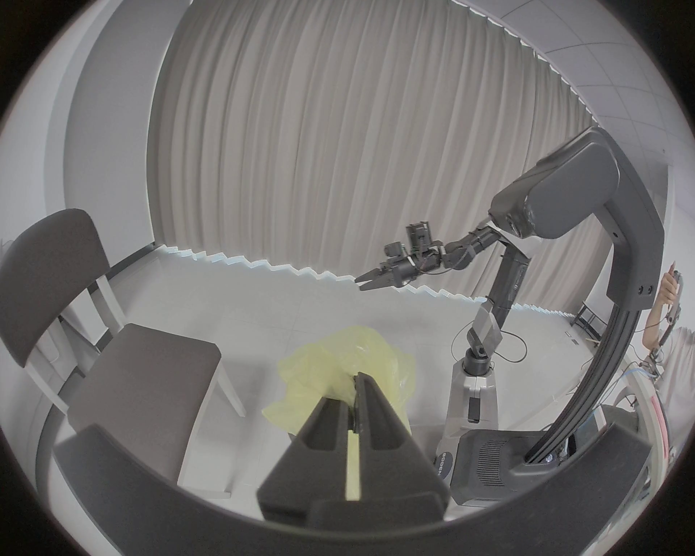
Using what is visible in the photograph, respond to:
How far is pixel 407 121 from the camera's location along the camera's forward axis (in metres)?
1.039

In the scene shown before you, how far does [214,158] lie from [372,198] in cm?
133.2

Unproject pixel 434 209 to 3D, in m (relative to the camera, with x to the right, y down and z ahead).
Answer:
(0.665, -0.531, 1.309)

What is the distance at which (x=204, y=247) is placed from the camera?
148.5 cm

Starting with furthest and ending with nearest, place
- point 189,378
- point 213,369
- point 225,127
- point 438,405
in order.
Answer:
1. point 225,127
2. point 438,405
3. point 213,369
4. point 189,378

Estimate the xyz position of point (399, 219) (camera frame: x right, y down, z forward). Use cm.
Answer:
(39.2, -45.5, 138.0)

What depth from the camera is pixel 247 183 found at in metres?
1.260

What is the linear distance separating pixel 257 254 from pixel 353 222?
89.8 cm

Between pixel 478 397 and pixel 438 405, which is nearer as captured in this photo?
pixel 478 397

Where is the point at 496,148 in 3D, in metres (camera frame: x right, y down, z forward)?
(1.134, -0.998, 1.010)

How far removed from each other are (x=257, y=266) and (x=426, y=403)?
1.633 metres

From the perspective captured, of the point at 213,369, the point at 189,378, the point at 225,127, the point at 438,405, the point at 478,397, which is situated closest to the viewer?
the point at 189,378

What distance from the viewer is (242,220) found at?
1.430 m

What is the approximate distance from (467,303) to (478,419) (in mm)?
1605

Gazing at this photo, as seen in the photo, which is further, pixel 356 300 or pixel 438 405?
pixel 356 300

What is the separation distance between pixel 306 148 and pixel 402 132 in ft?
2.268

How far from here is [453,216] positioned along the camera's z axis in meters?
1.314

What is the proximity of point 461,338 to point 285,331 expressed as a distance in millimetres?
1244

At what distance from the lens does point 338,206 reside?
1.380 meters

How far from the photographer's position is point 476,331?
466 millimetres

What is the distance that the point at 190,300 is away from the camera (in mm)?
1046

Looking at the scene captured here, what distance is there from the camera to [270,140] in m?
1.152

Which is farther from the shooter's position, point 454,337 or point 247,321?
point 454,337
